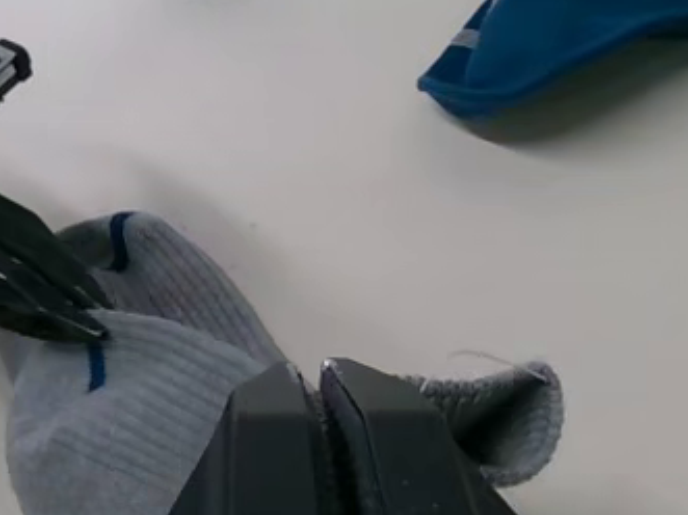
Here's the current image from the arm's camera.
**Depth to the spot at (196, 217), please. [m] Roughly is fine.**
0.28 m

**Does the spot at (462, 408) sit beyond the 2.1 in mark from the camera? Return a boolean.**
true

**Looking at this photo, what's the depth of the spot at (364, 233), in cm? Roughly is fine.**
25 cm

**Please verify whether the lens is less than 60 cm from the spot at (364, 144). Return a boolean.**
true

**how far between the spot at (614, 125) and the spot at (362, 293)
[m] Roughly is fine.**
0.08 m

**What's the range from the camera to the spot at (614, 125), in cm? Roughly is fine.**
24 cm

